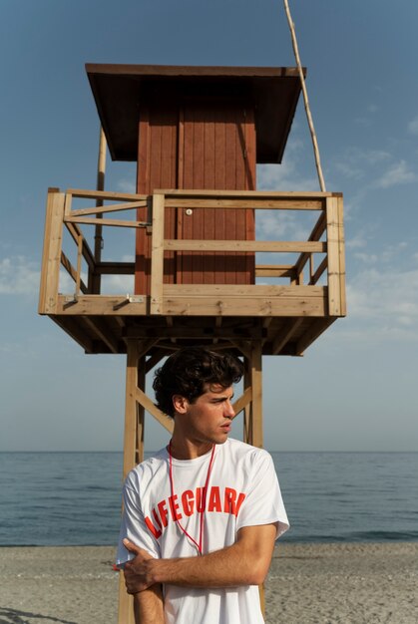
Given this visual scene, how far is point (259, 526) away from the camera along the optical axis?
99.6 inches

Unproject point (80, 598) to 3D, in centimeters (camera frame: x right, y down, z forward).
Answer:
(-300, 669, 1438)

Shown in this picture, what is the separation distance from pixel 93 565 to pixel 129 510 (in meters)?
19.0

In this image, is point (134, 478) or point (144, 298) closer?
point (134, 478)

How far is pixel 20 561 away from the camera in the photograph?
21.2 meters

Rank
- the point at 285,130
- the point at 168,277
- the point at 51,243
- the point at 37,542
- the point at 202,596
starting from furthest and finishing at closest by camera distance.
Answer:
the point at 37,542
the point at 285,130
the point at 168,277
the point at 51,243
the point at 202,596

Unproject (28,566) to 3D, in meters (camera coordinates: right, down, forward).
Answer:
(-5.83, 8.23, 19.91)

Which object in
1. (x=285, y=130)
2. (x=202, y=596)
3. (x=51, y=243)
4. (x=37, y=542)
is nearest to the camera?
(x=202, y=596)

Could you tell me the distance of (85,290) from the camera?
30.4 ft

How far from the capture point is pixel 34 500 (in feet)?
172

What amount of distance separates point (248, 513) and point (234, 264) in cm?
673

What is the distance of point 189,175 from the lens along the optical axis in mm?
9492

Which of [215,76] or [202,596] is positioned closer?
[202,596]

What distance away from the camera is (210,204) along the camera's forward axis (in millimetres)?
7938

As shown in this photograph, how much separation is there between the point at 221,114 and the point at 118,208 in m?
2.87

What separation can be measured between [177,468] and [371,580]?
16.4 m

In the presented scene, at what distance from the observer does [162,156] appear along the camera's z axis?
31.5ft

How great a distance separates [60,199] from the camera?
786 centimetres

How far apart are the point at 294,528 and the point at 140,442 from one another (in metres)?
29.1

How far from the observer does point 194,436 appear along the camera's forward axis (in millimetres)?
2693

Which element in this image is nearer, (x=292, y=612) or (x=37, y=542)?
(x=292, y=612)

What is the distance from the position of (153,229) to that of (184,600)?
18.9 ft

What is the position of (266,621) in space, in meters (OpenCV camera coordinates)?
(1.17, 6.25, 12.45)
